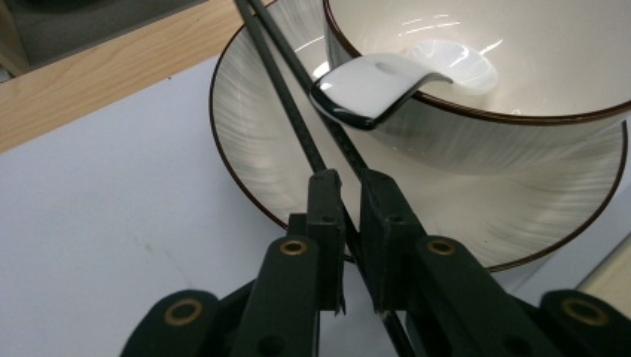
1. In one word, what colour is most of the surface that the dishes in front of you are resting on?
White
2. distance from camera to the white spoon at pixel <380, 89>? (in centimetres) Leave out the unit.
6.9
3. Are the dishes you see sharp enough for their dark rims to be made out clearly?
Yes, clear enough
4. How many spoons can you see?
Just one
